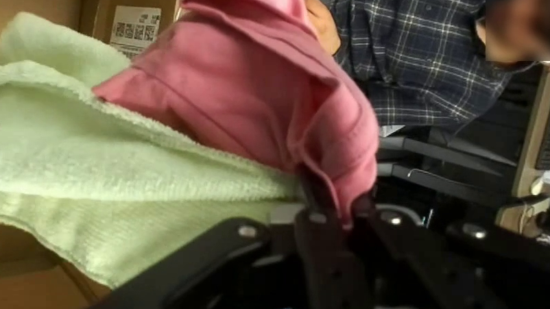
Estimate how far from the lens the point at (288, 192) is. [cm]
15.7cm.
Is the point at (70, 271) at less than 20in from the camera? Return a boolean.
False
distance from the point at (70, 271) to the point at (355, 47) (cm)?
79.6cm.
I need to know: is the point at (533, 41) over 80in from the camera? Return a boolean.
False
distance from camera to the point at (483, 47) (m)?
1.165m.
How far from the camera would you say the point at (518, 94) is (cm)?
279.6cm.
